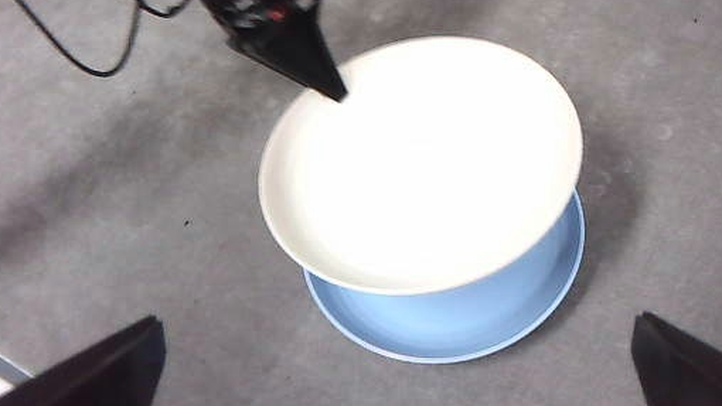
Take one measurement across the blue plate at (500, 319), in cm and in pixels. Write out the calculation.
Physical size ~ 16.5 cm
Edge pixels: (339, 329), (581, 259)
Apparent size = sqrt((581 - 339)**2 + (329 - 259)**2) = 252 px
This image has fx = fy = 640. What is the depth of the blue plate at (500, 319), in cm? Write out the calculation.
Distance = focal length * physical size / apparent size = 640 * 16.5 / 252 = 41.9 cm
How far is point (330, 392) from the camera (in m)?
0.421
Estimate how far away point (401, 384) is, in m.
0.416
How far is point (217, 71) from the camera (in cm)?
61.6
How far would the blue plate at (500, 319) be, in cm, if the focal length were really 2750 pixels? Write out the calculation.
Distance = focal length * physical size / apparent size = 2750 * 16.5 / 252 = 180.1 cm
